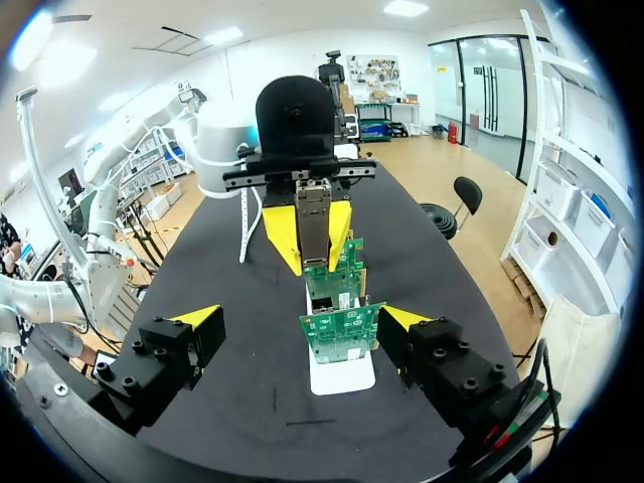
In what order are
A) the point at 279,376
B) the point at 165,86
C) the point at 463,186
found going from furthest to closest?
the point at 165,86, the point at 463,186, the point at 279,376

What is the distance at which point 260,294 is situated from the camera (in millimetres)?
353

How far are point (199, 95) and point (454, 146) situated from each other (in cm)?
491.5

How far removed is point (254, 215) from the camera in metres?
0.571

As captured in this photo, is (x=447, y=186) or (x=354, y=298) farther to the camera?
(x=447, y=186)

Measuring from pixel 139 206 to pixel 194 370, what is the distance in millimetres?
1834

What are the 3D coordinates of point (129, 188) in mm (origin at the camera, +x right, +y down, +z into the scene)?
(-4408, -1145, 3719)

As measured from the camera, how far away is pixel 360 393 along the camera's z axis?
196mm

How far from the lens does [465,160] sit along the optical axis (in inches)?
98.51

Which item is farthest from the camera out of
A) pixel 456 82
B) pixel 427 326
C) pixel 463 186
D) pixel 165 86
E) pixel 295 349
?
pixel 165 86

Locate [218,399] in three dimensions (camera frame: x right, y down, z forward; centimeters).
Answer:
(-12.2, 22.1, 20.2)

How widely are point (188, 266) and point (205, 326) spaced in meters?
0.434

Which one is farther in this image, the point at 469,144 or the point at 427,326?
the point at 469,144

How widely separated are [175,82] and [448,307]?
201.71 inches

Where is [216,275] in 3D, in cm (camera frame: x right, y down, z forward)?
(-19.1, 8.2, 40.6)

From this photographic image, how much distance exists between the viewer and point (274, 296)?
1.132 feet

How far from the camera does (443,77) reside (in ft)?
9.230

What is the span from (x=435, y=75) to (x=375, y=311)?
5.216 meters

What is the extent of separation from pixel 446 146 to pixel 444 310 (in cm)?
402.5

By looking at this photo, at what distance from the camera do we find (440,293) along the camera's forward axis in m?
0.282

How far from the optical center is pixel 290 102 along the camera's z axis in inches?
5.69

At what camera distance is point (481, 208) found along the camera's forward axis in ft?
5.178

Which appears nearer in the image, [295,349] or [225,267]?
[295,349]
